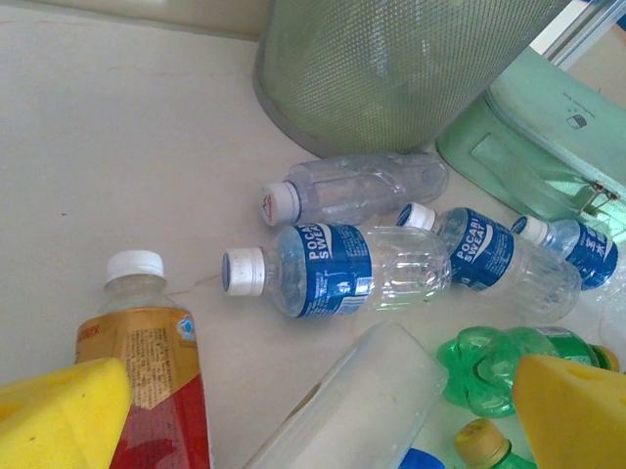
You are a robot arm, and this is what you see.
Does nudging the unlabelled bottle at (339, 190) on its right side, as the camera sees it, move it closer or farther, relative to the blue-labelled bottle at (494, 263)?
farther
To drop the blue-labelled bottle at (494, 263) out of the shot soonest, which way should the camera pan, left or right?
left
